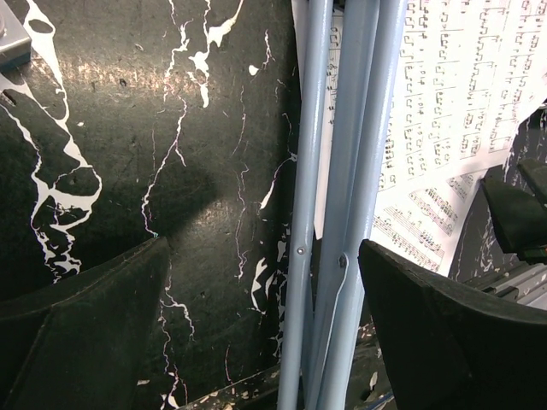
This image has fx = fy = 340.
### What's the z-distance of the point at 417,166 from the camera?
Roughly 289 mm from the viewpoint.

### Taking depth into account, what's the distance between the point at 367,156 and the point at 417,166?
About 140 mm.

### I'd like the distance from the camera to the point at 424,213.
The point at 424,213 sits about 312 mm away.

